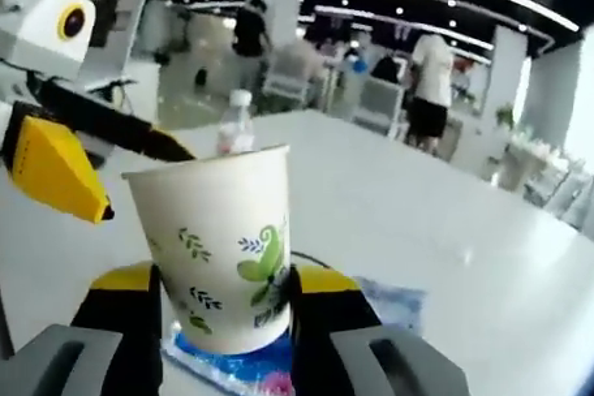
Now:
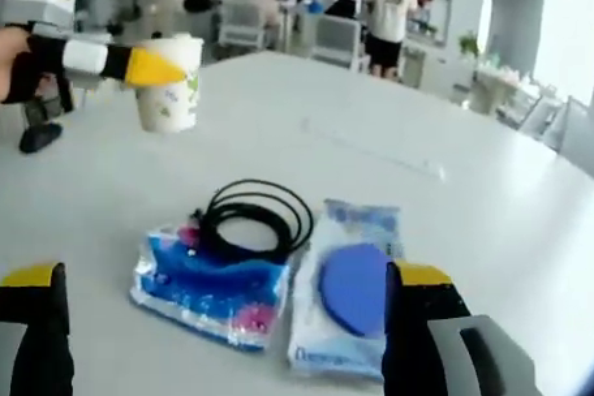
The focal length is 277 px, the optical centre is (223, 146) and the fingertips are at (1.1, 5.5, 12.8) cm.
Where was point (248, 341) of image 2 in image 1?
out of view
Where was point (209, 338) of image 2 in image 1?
out of view
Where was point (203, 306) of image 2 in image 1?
[232, 368]
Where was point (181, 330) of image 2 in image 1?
[209, 387]
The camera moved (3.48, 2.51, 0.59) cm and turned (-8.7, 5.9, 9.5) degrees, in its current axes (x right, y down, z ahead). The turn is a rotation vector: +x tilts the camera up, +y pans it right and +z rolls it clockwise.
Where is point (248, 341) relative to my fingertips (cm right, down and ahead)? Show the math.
In image 1: out of view, so can't triangulate
Depth by eye ~ 18.1 cm
Right of the camera ~ 1.9 cm
Down from the camera ~ 15.6 cm
Offset = (right, down, depth) - fingertips = (1.9, 15.6, 18.1) - (1.1, 5.5, 12.8) = (0.8, 10.1, 5.3) cm
Between the fingers? no
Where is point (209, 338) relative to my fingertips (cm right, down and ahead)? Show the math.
In image 1: out of view, so can't triangulate
Depth by eye ~ 18.9 cm
Right of the camera ~ -1.2 cm
Down from the camera ~ 15.8 cm
Offset = (right, down, depth) - fingertips = (-1.2, 15.8, 18.9) - (1.1, 5.5, 12.8) = (-2.3, 10.3, 6.1) cm
Between the fingers? no
